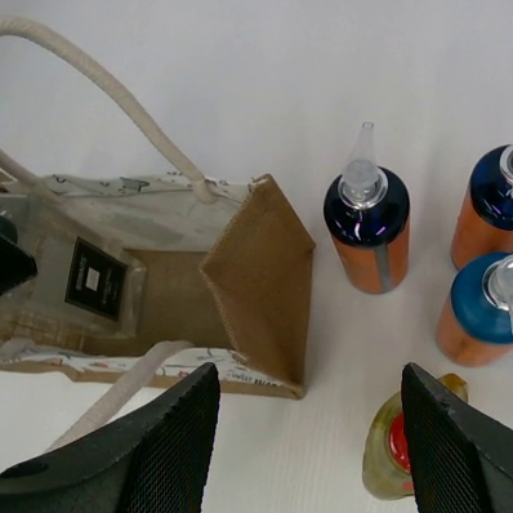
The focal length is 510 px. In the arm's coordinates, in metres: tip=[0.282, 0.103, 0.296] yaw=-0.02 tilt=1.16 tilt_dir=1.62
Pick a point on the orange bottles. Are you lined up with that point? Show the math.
Orange bottles: at (366, 233)
Going straight down, the gripper lands at: (364, 420)
Offset right in the image ≈ 0.013 m
Offset up in the image ≈ 0.105 m
Image right, in the arm's axes = (cos(yaw), sin(yaw)) = (cos(-0.02), sin(-0.02)) = (1.000, -0.020)
Image up, in the arm's axes = (-sin(yaw), cos(yaw)) = (0.020, 1.000)
Move = offset right × image right + offset up × image up = 0.013 × (1.000, -0.020) + 0.105 × (0.020, 1.000) = (0.015, 0.105) m
New position = tip + move = (0.282, 0.103) + (0.015, 0.105) = (0.297, 0.208) m
Length of the move = √(0.015² + 0.105²) = 0.106 m
Lined up (within 0.02 m)? 0.106 ≥ 0.02, so no
